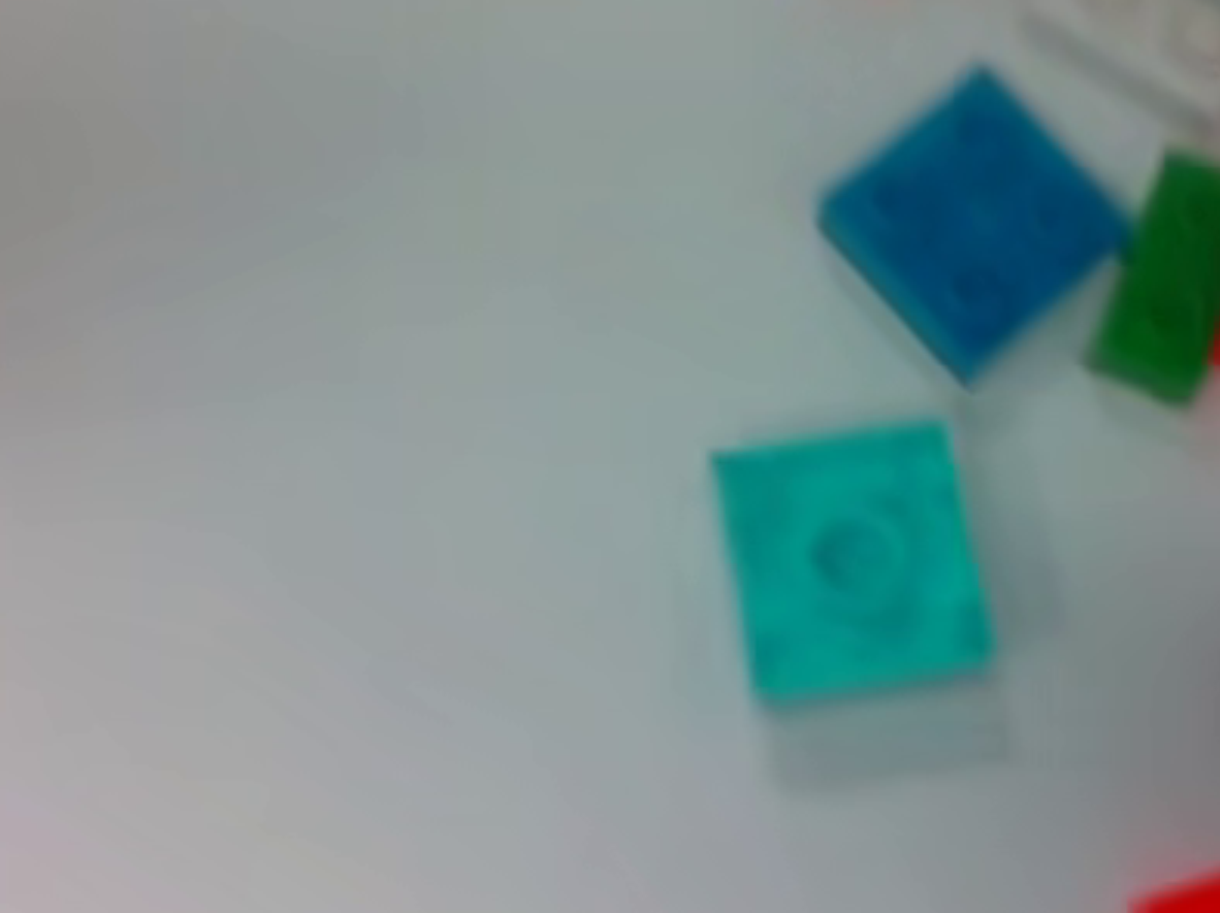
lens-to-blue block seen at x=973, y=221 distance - 9.4in
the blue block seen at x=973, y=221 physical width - 1.2in
